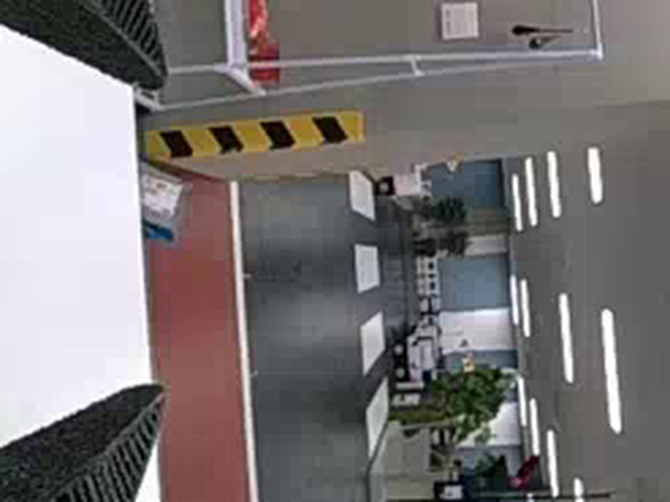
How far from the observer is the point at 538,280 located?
843.6cm

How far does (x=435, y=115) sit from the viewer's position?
1979 millimetres

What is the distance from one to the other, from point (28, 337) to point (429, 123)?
5.729 feet

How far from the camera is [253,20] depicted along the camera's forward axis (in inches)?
73.58

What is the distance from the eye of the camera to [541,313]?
8357mm

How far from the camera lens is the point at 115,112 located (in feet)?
1.66

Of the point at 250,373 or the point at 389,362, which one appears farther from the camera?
the point at 389,362

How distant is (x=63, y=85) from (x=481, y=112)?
1.69m

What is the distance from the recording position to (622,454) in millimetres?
5787

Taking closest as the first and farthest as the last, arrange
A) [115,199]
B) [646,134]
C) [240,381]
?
[115,199] → [646,134] → [240,381]

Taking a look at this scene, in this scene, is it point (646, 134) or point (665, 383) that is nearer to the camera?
point (646, 134)

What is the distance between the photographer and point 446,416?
847.8 centimetres

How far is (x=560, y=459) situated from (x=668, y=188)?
532.9cm

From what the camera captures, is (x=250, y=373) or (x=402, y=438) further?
(x=402, y=438)

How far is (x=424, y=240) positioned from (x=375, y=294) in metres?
1.94

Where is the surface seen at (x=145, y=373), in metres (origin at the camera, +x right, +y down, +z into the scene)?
(-0.161, 0.105, 0.527)

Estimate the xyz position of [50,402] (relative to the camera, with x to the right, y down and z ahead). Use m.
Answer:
(-0.187, 0.101, 0.414)

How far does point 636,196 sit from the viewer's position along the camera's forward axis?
15.653 feet

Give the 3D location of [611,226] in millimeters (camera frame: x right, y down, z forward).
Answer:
(2763, -242, 5586)

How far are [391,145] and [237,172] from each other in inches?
31.27

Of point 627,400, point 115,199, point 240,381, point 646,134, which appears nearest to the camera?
point 115,199

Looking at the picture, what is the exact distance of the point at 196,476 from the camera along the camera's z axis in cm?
253.2

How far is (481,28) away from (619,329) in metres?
4.59
